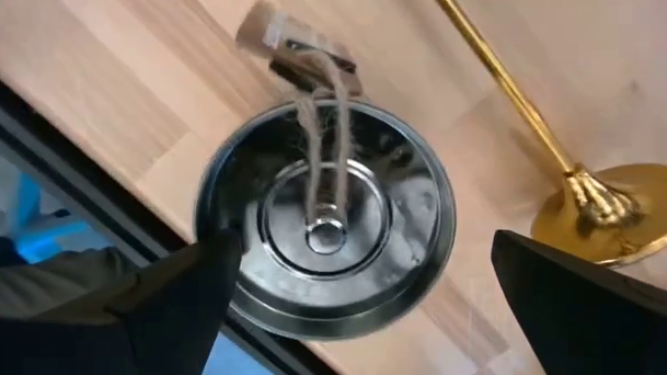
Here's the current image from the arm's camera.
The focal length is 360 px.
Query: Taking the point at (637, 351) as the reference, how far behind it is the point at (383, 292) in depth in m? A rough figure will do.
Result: 0.05 m
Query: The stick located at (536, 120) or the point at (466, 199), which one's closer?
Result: The stick located at (536, 120)
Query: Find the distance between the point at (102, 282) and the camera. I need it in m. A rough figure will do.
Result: 0.49 m
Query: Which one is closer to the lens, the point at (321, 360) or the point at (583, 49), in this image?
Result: The point at (583, 49)
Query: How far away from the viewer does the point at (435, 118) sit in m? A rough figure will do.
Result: 0.18 m
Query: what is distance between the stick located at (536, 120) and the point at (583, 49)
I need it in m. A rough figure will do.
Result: 0.05 m
